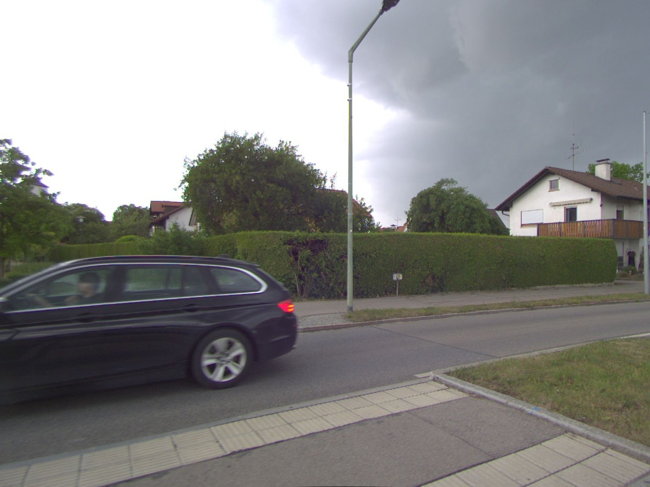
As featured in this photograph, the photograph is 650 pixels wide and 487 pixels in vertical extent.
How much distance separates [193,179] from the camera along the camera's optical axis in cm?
1566

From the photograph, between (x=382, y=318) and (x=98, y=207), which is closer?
(x=382, y=318)

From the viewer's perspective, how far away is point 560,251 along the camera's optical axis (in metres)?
17.1

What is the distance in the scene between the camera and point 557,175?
31778mm

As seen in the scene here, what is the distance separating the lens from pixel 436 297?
40.1ft

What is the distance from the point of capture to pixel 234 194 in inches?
653

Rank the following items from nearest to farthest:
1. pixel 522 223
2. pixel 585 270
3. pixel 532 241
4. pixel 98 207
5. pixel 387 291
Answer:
pixel 387 291 → pixel 532 241 → pixel 585 270 → pixel 522 223 → pixel 98 207

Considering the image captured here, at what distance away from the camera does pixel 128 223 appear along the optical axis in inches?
2333

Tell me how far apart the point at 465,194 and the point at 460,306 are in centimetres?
1332

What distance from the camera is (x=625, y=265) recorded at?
25790mm

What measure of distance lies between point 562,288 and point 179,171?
16.4 meters

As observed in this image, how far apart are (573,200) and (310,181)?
2336 cm

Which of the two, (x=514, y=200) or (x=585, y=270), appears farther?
(x=514, y=200)

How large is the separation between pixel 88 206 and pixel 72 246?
11.3 m

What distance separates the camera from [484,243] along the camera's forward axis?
1460 cm

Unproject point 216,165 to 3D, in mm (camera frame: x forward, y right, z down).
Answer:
(17037, -4511, -3120)

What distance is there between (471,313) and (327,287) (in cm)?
433

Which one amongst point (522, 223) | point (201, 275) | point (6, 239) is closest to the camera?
point (201, 275)

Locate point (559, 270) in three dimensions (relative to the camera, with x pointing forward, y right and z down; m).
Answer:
(17.42, 10.54, 1.17)

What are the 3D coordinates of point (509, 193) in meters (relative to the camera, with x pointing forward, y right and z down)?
(35.17, 16.62, -4.31)

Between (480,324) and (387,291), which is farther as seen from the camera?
(387,291)

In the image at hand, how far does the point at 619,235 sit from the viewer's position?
30.3 m

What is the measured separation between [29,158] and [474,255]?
53.1ft
